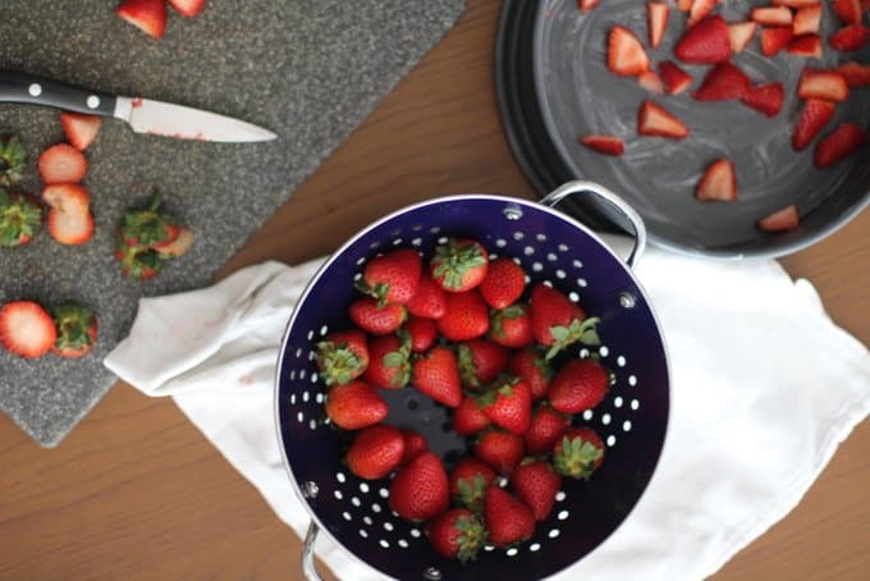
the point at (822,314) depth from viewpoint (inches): 38.3
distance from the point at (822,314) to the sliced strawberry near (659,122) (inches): 6.7
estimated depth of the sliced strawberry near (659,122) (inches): 37.7
